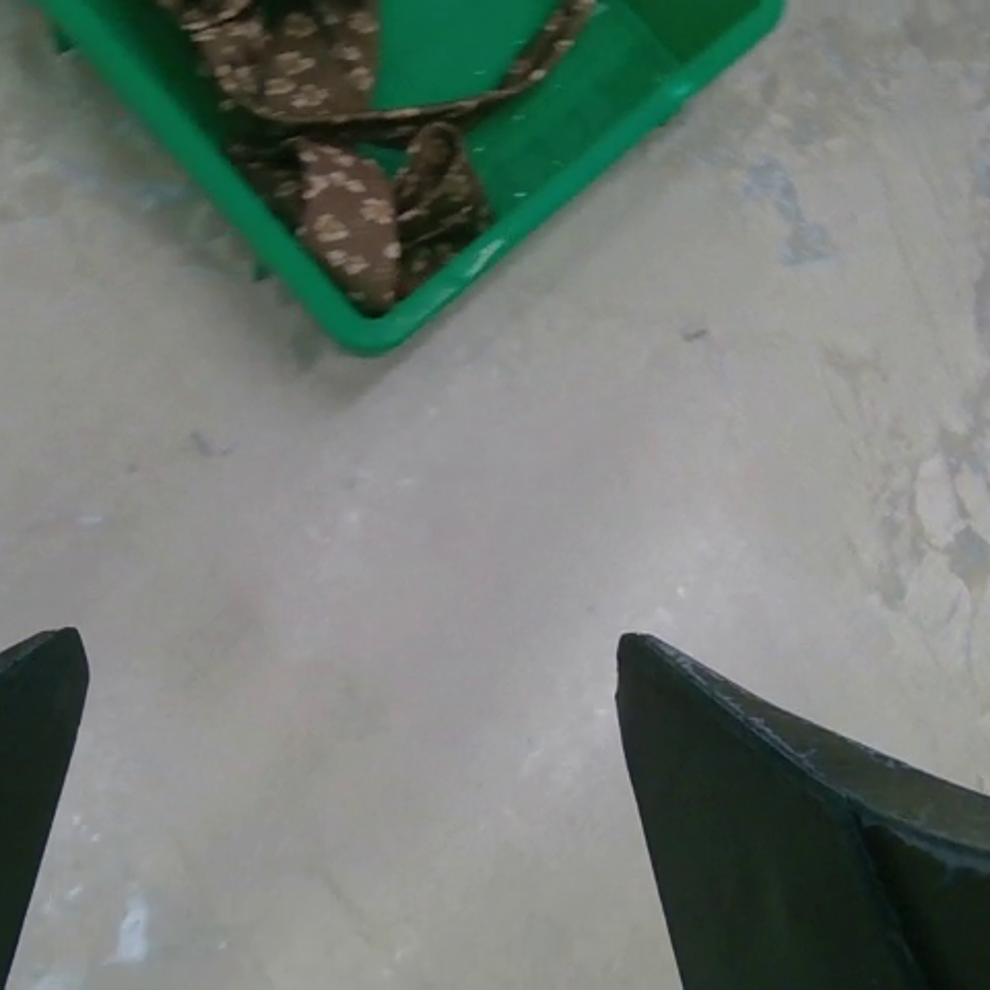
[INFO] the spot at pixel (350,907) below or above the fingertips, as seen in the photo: below
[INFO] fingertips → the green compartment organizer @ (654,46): 382 millimeters
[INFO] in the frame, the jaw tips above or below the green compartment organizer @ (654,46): below
